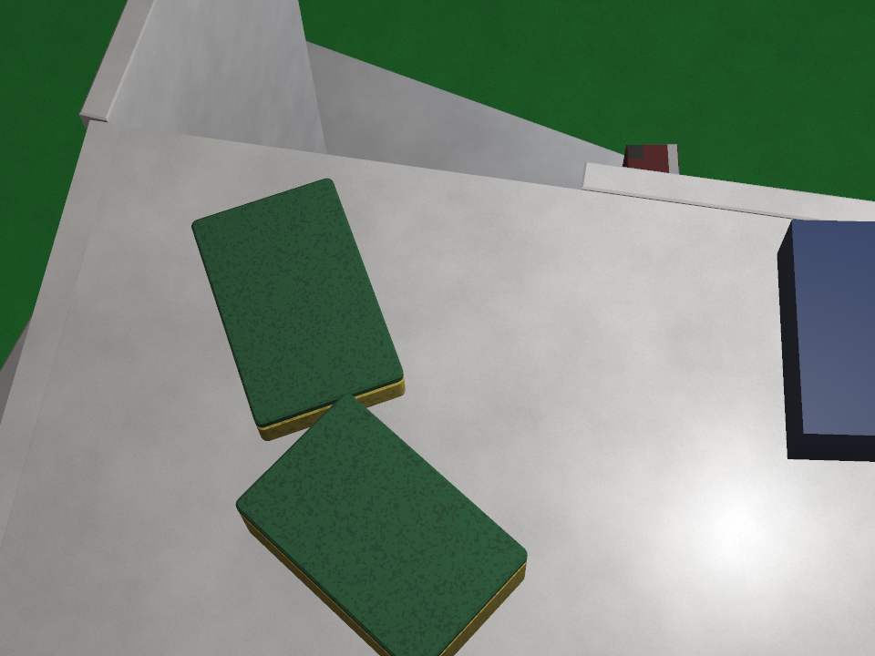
Give an estimate of the distance between the surface at column 757, row 561 and the surface at column 696, row 508. Answer in centimeters. Round it.
3 centimeters
Give the 3D distance separating the surface at column 180, row 397 and the sponge seen at column 297, row 307. Answer in centimeters. Round it.
6 centimeters
The sponge seen at column 297, row 307 — depth? Answer in centimeters. Round it.
63 centimeters
Can you tell if the surface at column 543, row 252 is more than 100 centimeters away from the camera?
no
